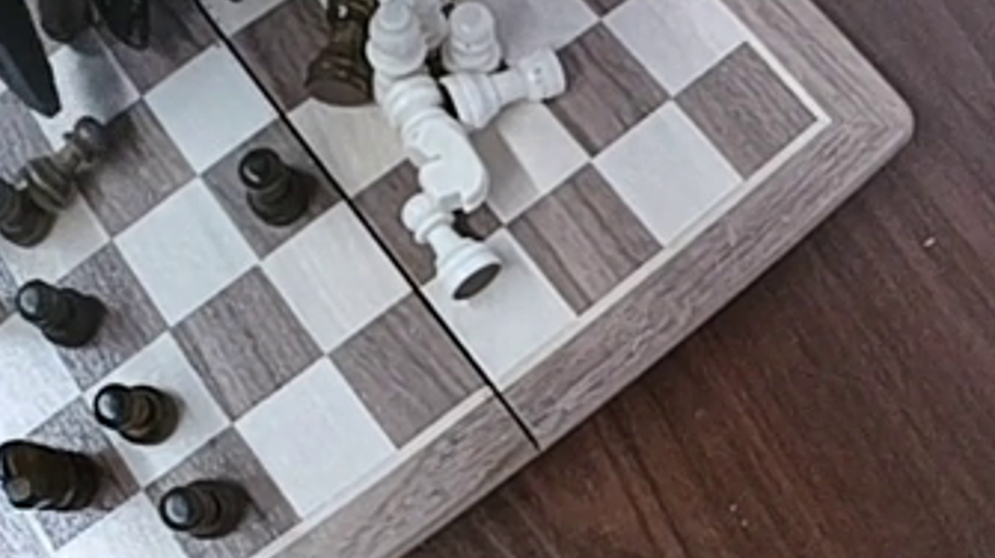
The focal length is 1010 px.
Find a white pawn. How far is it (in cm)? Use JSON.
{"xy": [467, 262], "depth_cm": 24.4}
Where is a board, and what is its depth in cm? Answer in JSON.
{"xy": [369, 402], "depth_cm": 25.0}
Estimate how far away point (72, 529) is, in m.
0.244
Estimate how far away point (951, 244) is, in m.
0.276
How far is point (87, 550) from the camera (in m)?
0.242
